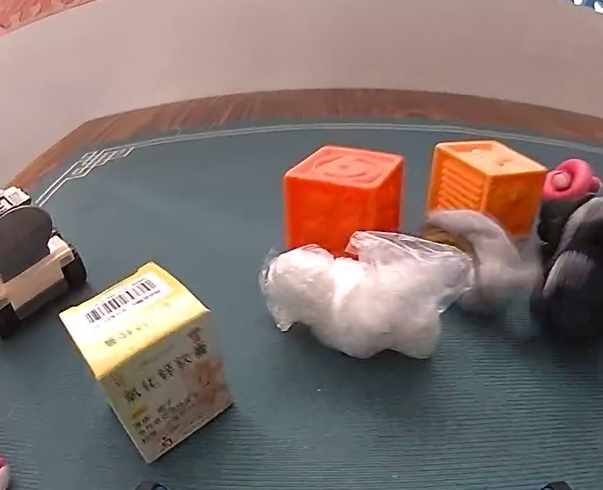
Q: Estimate the distance from the camera to the spot at (453, 448). Reply in plain English.
A: The image puts the spot at (453, 448) at a depth of 14.8 centimeters.
Q: Depth to the spot at (463, 110), please. Reply in plain English.
A: From the lens, the spot at (463, 110) is about 61.4 centimeters away.
Q: distance camera the spot at (486, 481)
Reply in plain English.
A: In this image, the depth of the spot at (486, 481) is roughly 13.4 centimeters.
Q: i need the depth for the spot at (233, 49)
Reply in plain English.
A: The spot at (233, 49) has a depth from the camera of 70.3 centimeters.
Q: depth check: the spot at (91, 217) beyond the spot at (362, 14)? Return a boolean.
A: False
Q: depth from camera for the spot at (389, 278)
Reply in plain English.
A: Looking through the camera, the spot at (389, 278) is about 17.6 centimeters away.
Q: Using depth, how far is the spot at (362, 14) from the spot at (486, 481)? Reply in plain English.
A: The segment joining the spot at (362, 14) and the spot at (486, 481) has a length of 72.5 centimeters.
